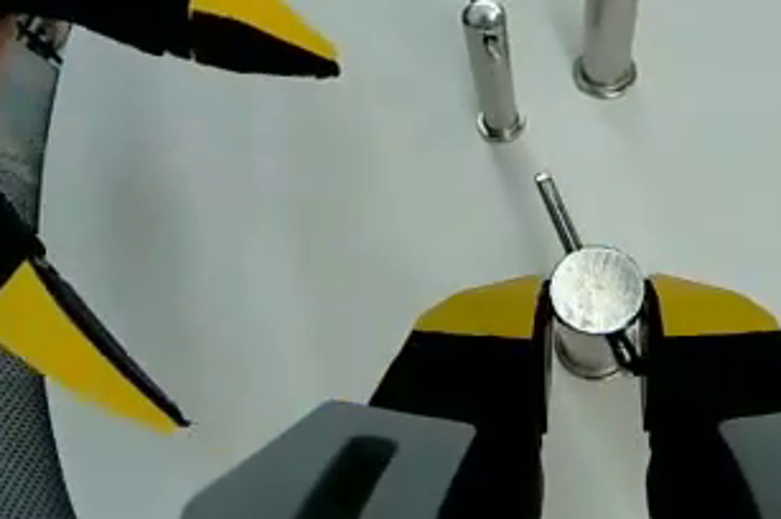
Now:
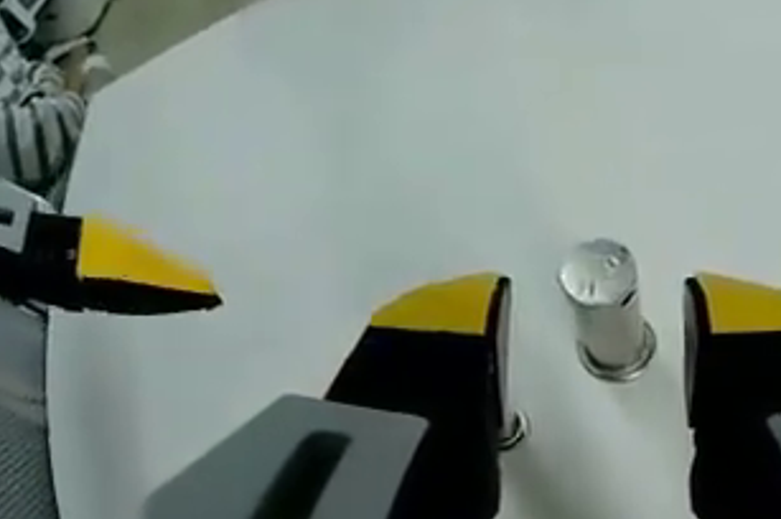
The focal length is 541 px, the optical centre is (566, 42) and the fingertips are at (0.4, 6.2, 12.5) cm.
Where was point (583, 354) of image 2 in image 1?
[577, 70]
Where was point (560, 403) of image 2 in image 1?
[555, 114]
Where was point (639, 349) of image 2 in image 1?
[623, 72]
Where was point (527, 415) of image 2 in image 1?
[525, 113]
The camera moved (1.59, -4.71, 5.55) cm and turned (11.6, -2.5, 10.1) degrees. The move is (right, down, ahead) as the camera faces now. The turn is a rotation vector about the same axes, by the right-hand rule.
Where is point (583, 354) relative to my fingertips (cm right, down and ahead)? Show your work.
In image 1: (577, 70)
Lens distortion: too large to triangulate
Depth ≈ 15.9 cm
Right of the camera ≈ 0.6 cm
Down from the camera ≈ 10.4 cm
Offset = (right, down, depth) - fingertips = (0.6, 10.4, 15.9) - (0.4, 6.2, 12.5) = (0.2, 4.2, 3.4) cm
Between the fingers? no
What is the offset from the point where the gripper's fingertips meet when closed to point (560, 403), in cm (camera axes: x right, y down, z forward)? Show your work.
In image 1: (555, 114)
Lens distortion: too large to triangulate
Depth ≈ 14.9 cm
Right of the camera ≈ -0.2 cm
Down from the camera ≈ 11.9 cm
Offset = (right, down, depth) - fingertips = (-0.2, 11.9, 14.9) - (0.4, 6.2, 12.5) = (-0.6, 5.7, 2.4) cm
Between the fingers? no
